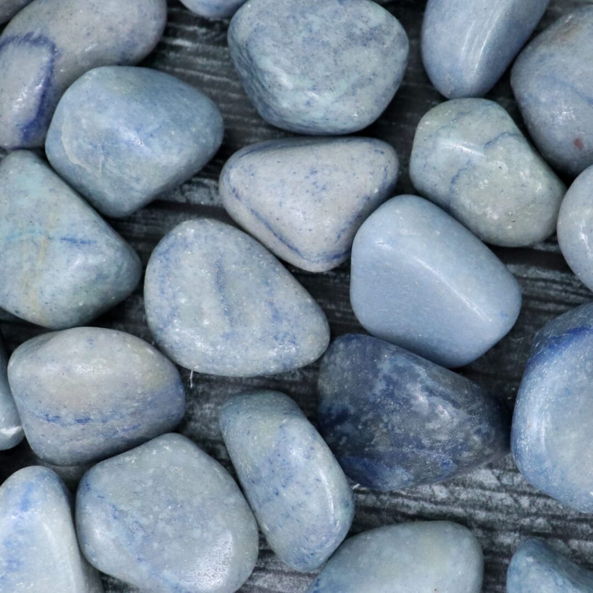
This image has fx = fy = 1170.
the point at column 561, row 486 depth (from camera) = 145 mm.
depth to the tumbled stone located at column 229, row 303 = 150 mm.
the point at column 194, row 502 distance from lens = 149 mm.
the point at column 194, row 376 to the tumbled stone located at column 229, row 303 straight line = 13 mm.
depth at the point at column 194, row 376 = 158 mm.
